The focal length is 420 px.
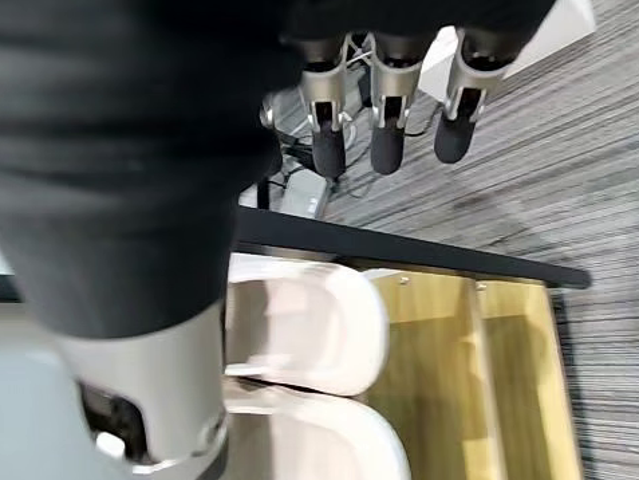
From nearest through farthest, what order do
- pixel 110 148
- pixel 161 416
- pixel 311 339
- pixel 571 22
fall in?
1. pixel 110 148
2. pixel 161 416
3. pixel 311 339
4. pixel 571 22

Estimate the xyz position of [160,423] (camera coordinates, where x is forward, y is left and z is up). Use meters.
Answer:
(0.068, 0.027, -0.031)

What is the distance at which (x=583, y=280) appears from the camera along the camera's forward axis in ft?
1.96

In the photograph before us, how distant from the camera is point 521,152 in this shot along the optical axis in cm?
71.6

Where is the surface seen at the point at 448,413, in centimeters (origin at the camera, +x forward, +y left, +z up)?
(43.5, -13.2, -18.0)

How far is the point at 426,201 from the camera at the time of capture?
33.52 inches

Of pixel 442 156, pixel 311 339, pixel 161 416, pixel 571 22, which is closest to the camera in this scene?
pixel 161 416

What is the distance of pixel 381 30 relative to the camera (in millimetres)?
73

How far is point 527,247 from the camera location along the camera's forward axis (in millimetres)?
688

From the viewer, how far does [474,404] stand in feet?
1.39

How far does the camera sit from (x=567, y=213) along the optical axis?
2.131 feet

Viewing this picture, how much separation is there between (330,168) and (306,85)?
4.5 centimetres

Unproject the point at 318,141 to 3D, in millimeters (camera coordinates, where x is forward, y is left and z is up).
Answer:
(172, 1, 40)

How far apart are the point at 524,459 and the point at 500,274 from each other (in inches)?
10.43

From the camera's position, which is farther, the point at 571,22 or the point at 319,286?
the point at 571,22

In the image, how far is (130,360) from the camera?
0.198 feet

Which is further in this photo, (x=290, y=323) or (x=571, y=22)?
(x=571, y=22)

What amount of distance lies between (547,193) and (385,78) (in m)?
0.62

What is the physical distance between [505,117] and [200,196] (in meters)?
0.80

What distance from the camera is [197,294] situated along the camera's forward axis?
0.06 meters

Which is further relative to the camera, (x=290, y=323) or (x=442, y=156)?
(x=290, y=323)

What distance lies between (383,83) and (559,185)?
61.4 centimetres

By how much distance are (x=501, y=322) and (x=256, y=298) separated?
1.214 feet
